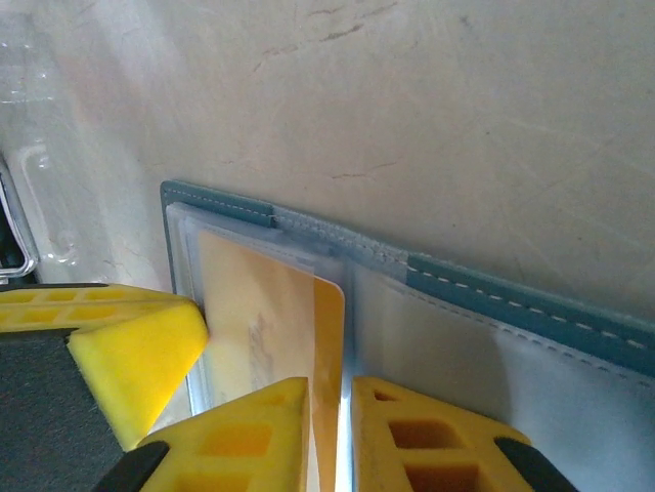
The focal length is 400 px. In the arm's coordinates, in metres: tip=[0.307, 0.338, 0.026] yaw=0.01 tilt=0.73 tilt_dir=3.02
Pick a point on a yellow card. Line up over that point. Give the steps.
Yellow card: at (269, 329)
Going straight down, the gripper lands at: (335, 394)
Error right in the picture ≈ -0.025 m
Error up in the picture ≈ 0.006 m
Picture right, in the arm's axes = (cos(yaw), sin(yaw)) = (cos(0.01), sin(0.01)) = (1.000, 0.010)
Picture up, in the arm's axes = (-sin(yaw), cos(yaw)) = (-0.010, 1.000)
Move = error right × picture right + error up × picture up = -0.025 × (1.000, 0.010) + 0.006 × (-0.010, 1.000) = (-0.025, 0.006) m
Goal = tip + move = (0.307, 0.338) + (-0.025, 0.006) = (0.282, 0.344) m
Distance to move = √((-0.025)² + 0.006²) = 0.026 m
Already lined up (within 0.02 m)? 0.026 ≥ 0.02, so no
